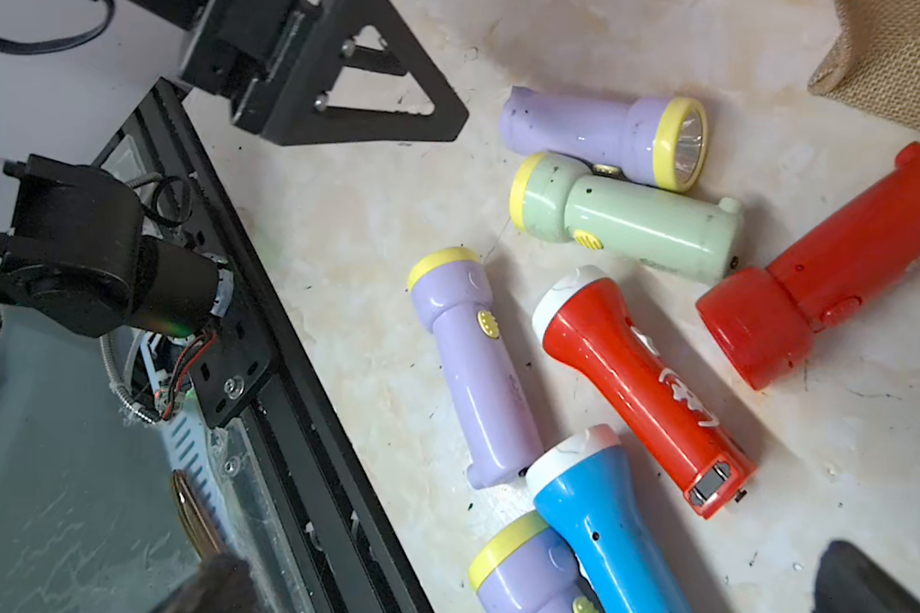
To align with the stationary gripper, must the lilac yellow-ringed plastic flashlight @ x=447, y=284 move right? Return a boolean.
True
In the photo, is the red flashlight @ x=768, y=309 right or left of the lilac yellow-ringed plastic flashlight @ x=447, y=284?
Right.
